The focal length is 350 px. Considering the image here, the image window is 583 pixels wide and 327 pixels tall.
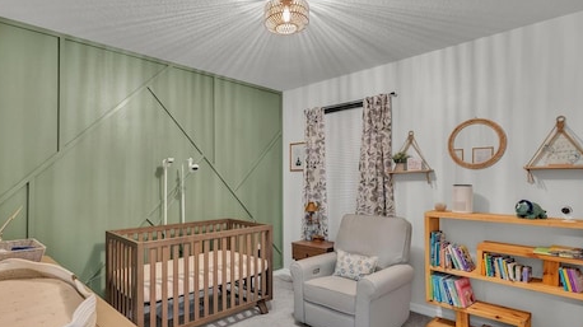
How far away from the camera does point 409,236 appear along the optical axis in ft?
10.6

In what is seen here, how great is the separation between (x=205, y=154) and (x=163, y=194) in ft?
2.28

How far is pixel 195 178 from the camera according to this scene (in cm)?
382

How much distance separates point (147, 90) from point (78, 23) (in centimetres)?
85

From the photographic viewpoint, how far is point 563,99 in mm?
2880

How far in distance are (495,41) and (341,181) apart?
6.55 ft

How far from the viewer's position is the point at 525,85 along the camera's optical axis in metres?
3.04

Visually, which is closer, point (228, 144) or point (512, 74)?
point (512, 74)

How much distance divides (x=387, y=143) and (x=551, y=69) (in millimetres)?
1431

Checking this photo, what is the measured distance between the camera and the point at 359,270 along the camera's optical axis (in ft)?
10.1

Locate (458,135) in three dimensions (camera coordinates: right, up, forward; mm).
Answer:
(1539, 249, 3345)

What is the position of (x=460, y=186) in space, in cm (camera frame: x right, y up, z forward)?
(147, -21, 313)

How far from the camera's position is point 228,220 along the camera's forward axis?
400 centimetres

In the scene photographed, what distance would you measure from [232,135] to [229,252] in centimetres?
159

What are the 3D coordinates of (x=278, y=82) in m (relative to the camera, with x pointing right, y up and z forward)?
(-0.19, 1.02, 4.45)

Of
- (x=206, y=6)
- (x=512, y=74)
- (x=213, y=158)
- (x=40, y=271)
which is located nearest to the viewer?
(x=40, y=271)

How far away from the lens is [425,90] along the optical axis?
3578 mm

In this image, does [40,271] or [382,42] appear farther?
[382,42]

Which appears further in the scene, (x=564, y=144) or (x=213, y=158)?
(x=213, y=158)

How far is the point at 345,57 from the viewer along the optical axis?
3.65m

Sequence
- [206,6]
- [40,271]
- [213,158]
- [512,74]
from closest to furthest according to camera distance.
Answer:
[40,271]
[206,6]
[512,74]
[213,158]

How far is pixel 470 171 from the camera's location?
3269 millimetres

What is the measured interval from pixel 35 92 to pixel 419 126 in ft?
11.5
